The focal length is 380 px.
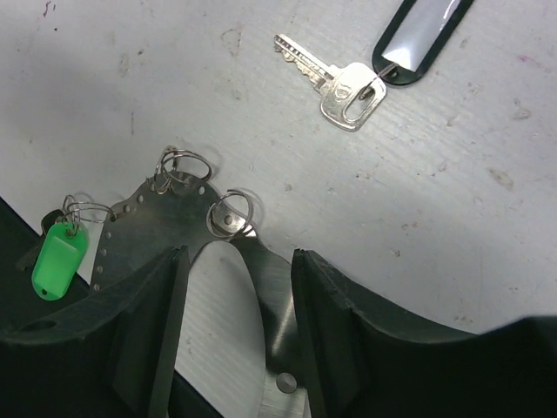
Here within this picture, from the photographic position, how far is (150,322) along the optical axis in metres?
0.09

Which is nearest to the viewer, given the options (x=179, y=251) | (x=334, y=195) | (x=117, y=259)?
(x=179, y=251)

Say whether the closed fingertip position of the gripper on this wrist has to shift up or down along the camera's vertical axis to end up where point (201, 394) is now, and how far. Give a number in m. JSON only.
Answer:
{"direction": "down", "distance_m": 0.072}

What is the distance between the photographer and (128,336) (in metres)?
0.07

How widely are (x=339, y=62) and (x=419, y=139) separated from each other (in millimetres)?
45

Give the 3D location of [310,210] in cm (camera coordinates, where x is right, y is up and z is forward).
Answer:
(1.3, -0.1, 16.2)

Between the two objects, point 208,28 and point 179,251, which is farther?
point 208,28

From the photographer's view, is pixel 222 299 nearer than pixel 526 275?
No

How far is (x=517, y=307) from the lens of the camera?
0.14m

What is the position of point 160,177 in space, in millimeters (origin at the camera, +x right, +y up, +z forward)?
(-58, 15, 180)

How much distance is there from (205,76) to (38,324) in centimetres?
13.1

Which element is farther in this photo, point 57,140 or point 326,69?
point 57,140

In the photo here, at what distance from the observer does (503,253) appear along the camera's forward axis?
144 millimetres

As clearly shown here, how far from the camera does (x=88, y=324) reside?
7.1cm

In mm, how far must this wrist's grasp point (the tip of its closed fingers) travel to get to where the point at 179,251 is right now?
23

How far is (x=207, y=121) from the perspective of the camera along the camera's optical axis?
0.17 m

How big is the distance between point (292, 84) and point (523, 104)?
0.09m

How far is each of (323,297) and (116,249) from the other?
0.436 ft

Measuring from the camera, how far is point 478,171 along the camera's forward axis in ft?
0.47

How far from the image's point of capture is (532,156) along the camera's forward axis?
14.0 centimetres

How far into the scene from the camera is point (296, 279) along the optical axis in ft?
0.47

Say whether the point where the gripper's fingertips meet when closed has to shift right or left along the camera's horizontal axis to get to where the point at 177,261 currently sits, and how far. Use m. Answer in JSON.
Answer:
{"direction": "left", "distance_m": 0.019}

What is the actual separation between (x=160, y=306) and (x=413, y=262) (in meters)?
0.10

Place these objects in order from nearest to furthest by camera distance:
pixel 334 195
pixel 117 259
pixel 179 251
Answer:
pixel 179 251, pixel 334 195, pixel 117 259

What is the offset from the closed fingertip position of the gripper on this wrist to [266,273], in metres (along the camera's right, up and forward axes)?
(0.010, -0.011, 0.021)

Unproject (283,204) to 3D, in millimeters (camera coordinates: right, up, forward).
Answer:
(2, 2, 165)

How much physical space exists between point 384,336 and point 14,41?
0.813 ft
